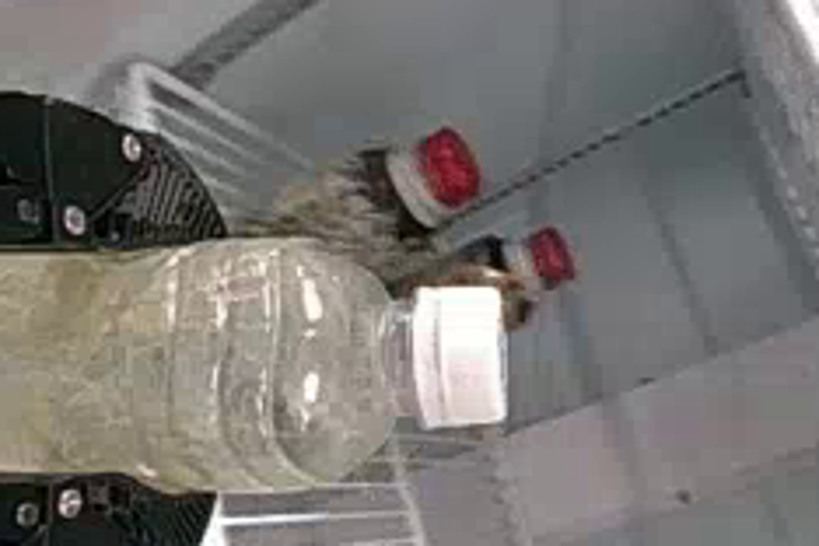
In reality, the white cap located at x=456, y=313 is 1.8 centimetres wide.
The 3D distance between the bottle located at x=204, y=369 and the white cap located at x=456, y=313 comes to 5.1 centimetres.
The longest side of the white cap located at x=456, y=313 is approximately 2.9 centimetres.
